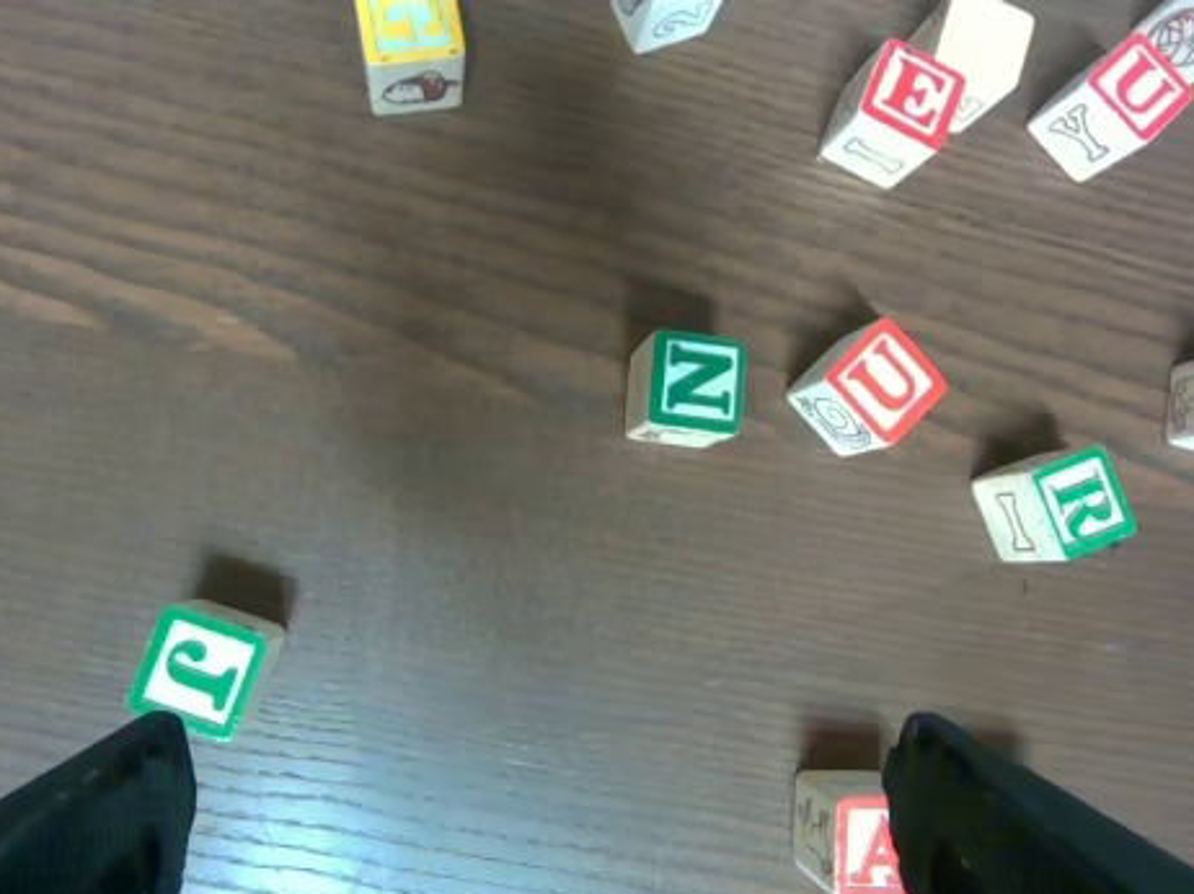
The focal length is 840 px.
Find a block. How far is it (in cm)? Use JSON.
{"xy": [864, 396], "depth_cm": 25.7}
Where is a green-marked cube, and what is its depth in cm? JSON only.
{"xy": [686, 388], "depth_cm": 25.0}
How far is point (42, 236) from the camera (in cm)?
26.2
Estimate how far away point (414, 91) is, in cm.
26.8
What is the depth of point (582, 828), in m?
0.263
